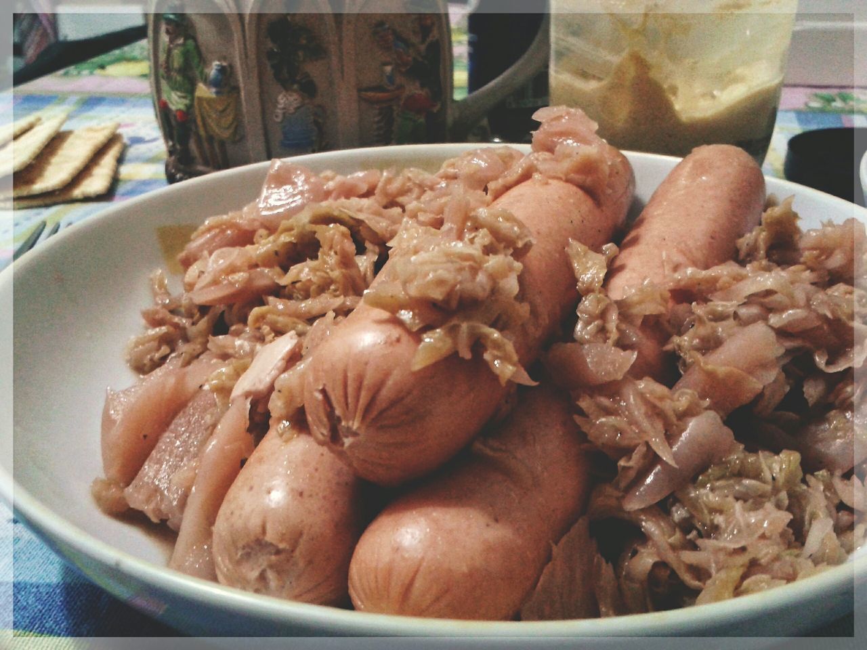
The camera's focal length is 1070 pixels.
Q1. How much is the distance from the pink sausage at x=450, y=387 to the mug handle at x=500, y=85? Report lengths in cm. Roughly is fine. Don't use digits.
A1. seventeen centimetres

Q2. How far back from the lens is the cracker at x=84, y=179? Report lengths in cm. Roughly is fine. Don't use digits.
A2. thirty-eight centimetres

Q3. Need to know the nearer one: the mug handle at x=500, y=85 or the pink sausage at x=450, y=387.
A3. the pink sausage

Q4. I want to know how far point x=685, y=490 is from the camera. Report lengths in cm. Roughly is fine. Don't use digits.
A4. twenty-two centimetres

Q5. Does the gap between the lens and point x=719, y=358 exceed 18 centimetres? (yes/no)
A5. yes

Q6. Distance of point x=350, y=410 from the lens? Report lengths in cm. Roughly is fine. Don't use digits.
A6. twenty-one centimetres

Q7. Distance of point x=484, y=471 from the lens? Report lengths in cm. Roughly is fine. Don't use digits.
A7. twenty-one centimetres

